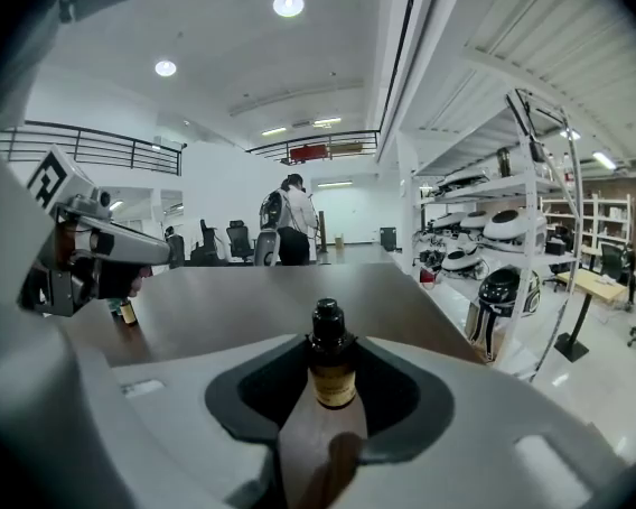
Operator: What is the depth value of the spot at x=429, y=321? A rough figure will do. Write numbers in words.
Robot: twenty-six centimetres
Operator: Measure the straight-line distance from the spot at x=327, y=268 to the spot at x=206, y=192. A rough figure will do. Write numbers in words.
Robot: four hundred sixty-nine centimetres
Operator: Compare the depth of the spot at x=180, y=260 and the spot at x=241, y=140. Which is farther?
Robot: the spot at x=241, y=140
